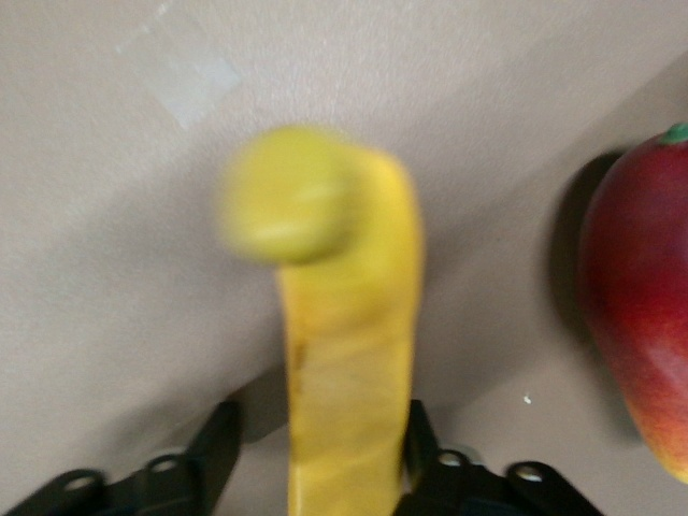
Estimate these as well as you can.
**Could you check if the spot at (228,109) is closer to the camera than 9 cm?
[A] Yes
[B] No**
[B] No

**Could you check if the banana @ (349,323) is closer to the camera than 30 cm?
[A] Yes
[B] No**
[A] Yes

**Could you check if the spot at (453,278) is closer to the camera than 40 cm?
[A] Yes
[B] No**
[A] Yes

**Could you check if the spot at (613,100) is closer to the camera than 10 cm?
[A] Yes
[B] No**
[B] No

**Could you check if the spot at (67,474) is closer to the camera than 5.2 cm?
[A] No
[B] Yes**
[A] No

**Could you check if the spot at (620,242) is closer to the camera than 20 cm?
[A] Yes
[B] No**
[A] Yes

